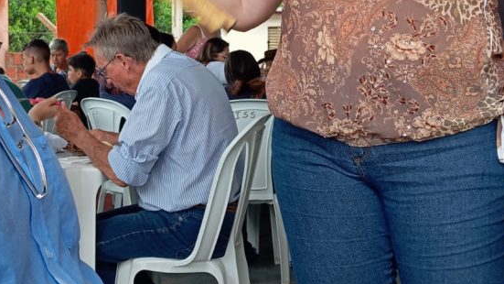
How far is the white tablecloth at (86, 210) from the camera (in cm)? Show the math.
Opposite edges: (67, 152), (94, 269)
True size ~ 39.2 cm
Size in the image = sqrt((94 - 67)**2 + (269 - 152)**2) = 120 px
Focal length ~ 810 px
Depth = focal length * true size / size in the image = 810 * 39.2 / 120 = 264.6 cm
